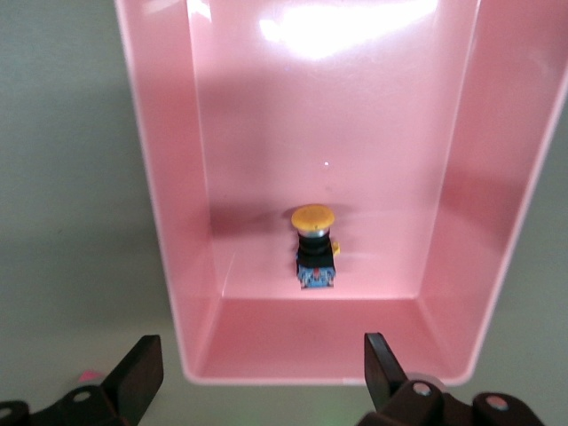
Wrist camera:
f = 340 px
The distance from the camera to the button seen at (315, 247) is 312 mm.
From the viewpoint of this photo, the point at (49, 76) is 278 mm away.
Of the pair the point at (88, 225) and the point at (423, 34), the one farther out is the point at (88, 225).
